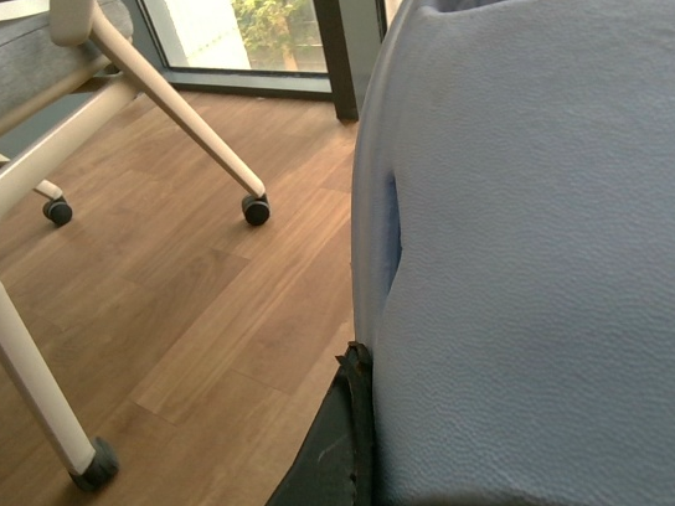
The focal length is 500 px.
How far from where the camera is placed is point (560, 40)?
2.76 inches

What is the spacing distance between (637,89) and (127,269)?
0.995 metres

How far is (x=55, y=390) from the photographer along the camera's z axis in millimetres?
574

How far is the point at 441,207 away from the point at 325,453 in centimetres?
3.8

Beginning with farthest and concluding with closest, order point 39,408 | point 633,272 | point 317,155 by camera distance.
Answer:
point 317,155 > point 39,408 > point 633,272

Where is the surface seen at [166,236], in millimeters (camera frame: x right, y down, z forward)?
(-352, -35, 1013)

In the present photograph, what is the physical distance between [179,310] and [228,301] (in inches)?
3.47

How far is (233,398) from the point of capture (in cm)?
66.9

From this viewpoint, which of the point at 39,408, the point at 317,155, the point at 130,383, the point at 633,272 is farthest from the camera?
the point at 317,155

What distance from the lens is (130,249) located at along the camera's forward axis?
100.4cm

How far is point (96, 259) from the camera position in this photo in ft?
3.290

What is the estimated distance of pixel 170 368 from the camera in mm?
732

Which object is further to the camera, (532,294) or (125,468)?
(125,468)

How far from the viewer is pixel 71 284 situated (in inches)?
37.37

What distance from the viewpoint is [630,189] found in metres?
0.061

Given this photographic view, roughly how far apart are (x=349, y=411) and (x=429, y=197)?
33 mm

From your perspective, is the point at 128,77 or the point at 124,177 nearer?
the point at 128,77

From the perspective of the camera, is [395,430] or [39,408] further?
[39,408]

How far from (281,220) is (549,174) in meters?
0.920

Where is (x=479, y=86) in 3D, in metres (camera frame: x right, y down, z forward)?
(0.021, -0.025, 0.074)

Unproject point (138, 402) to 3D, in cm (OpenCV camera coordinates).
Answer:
(-28.5, 21.4, 69.8)

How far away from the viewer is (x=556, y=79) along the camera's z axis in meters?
0.068
